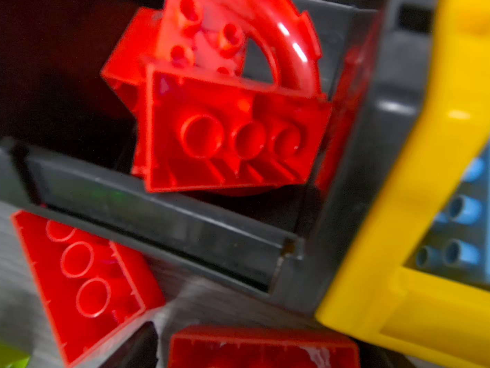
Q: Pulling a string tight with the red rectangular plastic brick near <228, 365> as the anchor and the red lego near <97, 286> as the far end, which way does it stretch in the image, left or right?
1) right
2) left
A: 2
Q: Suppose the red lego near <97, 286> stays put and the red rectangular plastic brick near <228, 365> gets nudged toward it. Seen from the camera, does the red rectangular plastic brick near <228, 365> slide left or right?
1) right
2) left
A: 2
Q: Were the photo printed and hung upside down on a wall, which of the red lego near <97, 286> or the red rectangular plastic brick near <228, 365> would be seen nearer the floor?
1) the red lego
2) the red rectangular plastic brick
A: 1
